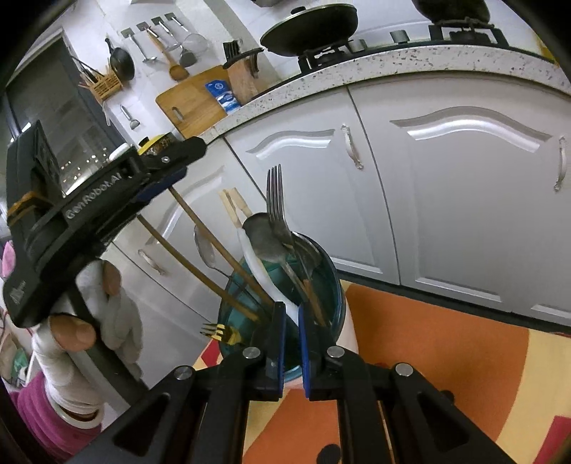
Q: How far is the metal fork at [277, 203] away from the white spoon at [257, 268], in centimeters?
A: 5 centimetres.
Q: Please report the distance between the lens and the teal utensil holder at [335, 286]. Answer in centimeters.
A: 15 centimetres.
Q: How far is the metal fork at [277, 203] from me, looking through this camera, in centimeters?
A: 16 centimetres.
